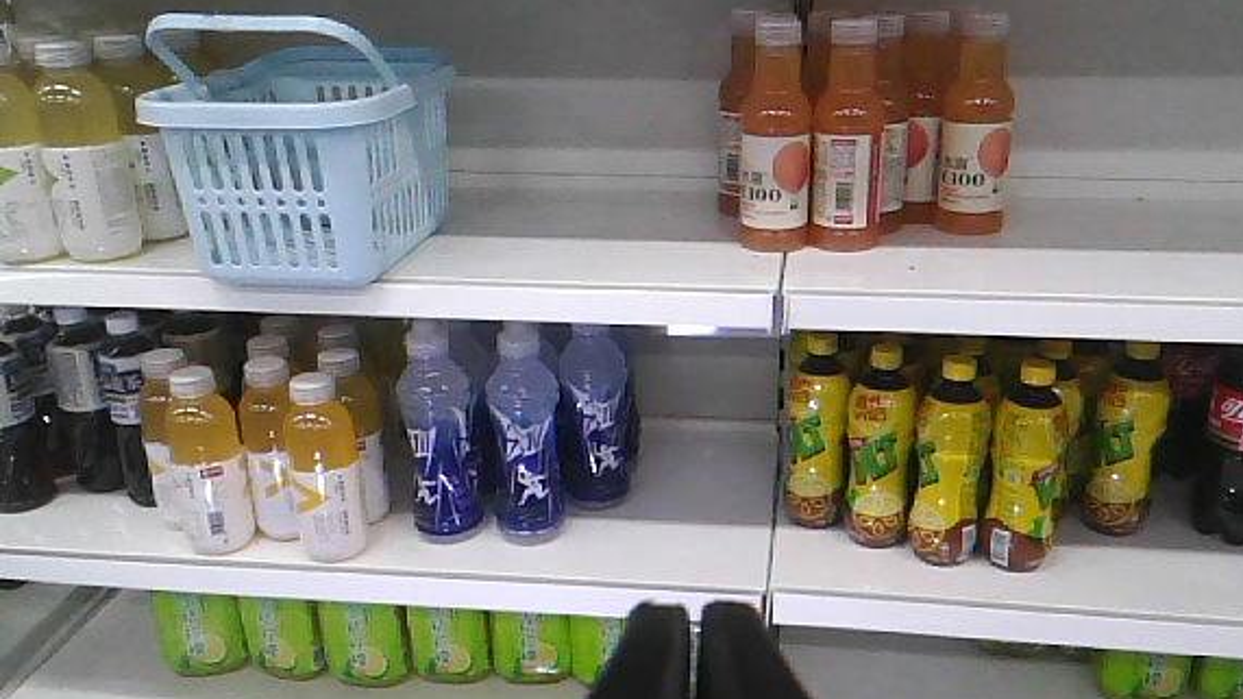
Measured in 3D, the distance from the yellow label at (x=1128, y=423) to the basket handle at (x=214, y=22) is 0.861 m.
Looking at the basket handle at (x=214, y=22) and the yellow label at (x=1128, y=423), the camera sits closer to the basket handle.
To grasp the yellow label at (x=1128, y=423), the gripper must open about 0.057 m.
